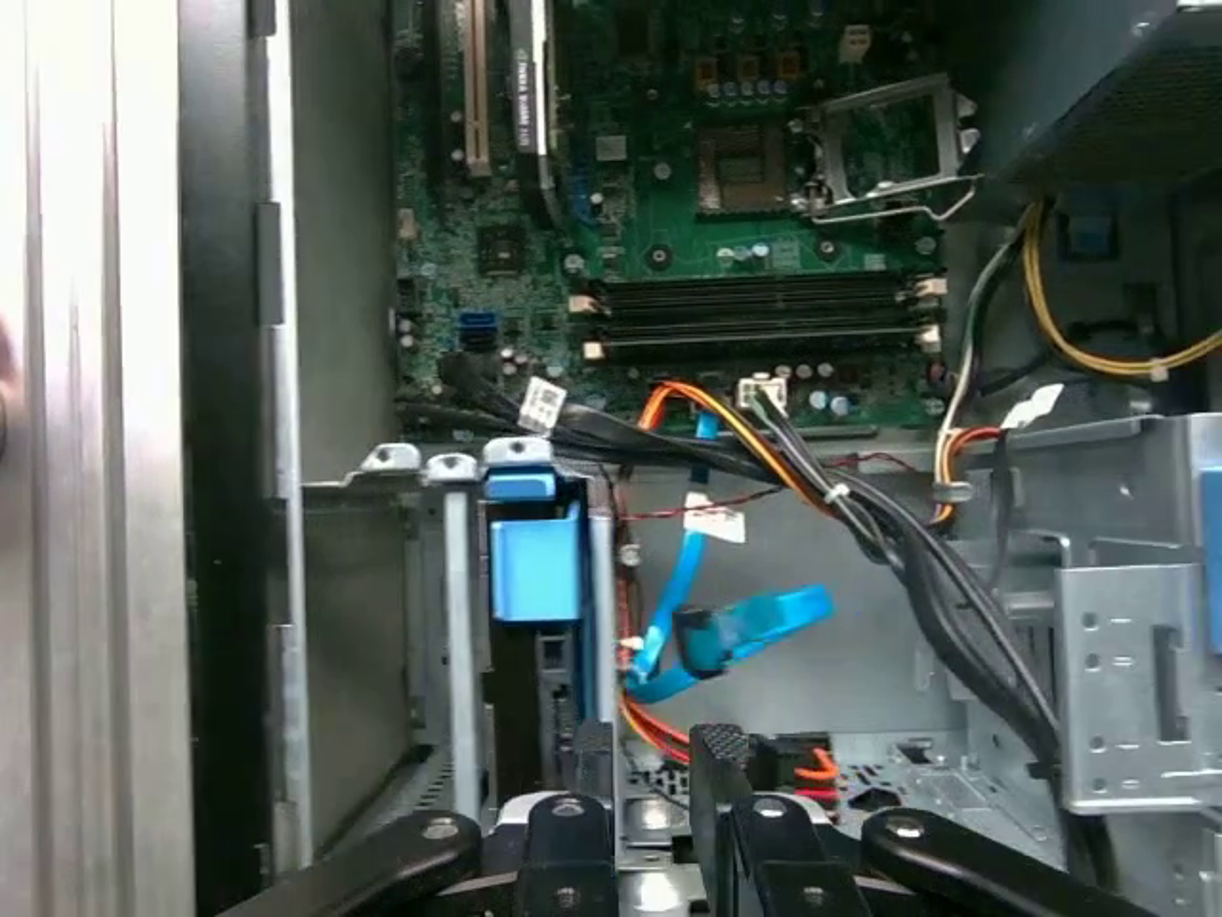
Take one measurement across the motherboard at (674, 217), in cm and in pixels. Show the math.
Actual size ≈ 24.0 cm
Edges: (400, 217), (936, 217)
Size in the image = 936 - 400 = 536 px
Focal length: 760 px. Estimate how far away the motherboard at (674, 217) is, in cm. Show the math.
Distance = focal length · actual size / size in the image = 760 · 24.0 / 536 = 34.0 cm
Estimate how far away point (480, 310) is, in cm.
34.3
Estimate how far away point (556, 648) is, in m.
0.203
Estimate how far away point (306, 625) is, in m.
0.248
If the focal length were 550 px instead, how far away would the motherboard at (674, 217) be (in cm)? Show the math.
Distance = focal length · actual size / size in the image = 550 · 24.0 / 536 = 24.6 cm
